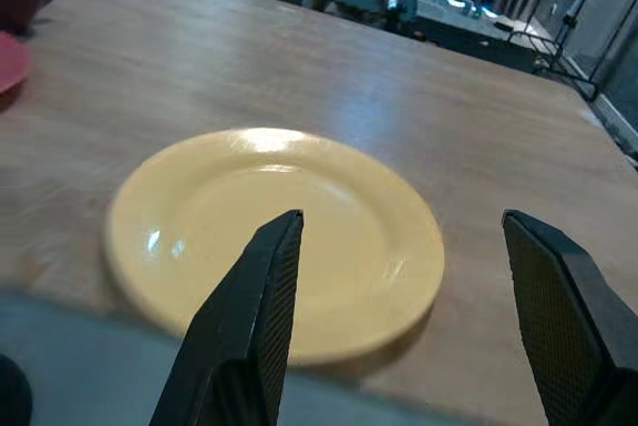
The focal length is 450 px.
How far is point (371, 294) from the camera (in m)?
0.248
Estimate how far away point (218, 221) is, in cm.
27.0
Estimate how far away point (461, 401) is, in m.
0.216
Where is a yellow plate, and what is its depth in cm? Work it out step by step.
Pixel: (185, 215)
Opposite edges: (113, 203), (438, 282)
Size in pixels = sqrt((438 - 113)^2 + (282 - 203)^2) = 334 px
True size: about 18.8 cm
Depth = focal length * true size / size in pixels = 450 * 18.8 / 334 = 25.3 cm
